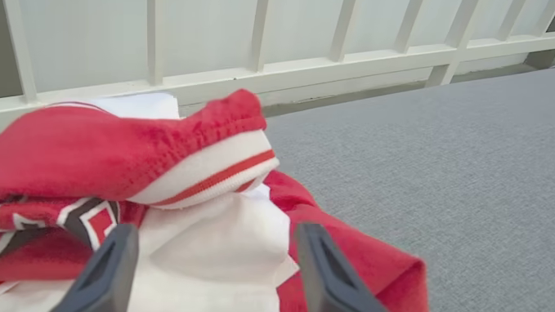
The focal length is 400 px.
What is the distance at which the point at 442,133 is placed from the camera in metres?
0.393

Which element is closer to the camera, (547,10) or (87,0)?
(87,0)

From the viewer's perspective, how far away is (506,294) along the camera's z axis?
238 mm

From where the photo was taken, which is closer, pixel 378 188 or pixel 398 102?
pixel 378 188

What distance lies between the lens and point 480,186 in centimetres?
32.7

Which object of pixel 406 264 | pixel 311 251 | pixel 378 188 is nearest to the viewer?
pixel 311 251

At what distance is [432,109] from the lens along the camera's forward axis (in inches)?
17.23

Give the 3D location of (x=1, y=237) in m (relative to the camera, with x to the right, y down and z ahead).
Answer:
(-0.088, 0.025, 0.112)

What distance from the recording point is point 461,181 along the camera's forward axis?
0.329 m

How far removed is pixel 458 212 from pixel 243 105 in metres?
0.215

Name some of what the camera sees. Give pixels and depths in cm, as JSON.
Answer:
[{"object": "clothing", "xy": [203, 265], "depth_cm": 14.3}, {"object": "grey seat", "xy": [537, 237], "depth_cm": 28.8}, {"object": "white railing", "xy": [169, 82], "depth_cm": 63.5}]

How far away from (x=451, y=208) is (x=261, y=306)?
200mm

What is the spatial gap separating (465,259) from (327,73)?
2.034ft

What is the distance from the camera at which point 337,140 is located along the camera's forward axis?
0.349m

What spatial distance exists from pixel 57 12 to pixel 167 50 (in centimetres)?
24.4

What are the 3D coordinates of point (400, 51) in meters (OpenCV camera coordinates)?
(0.263, -0.226, 0.965)

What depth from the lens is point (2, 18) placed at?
1.960 ft

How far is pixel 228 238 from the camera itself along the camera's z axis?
0.482 feet
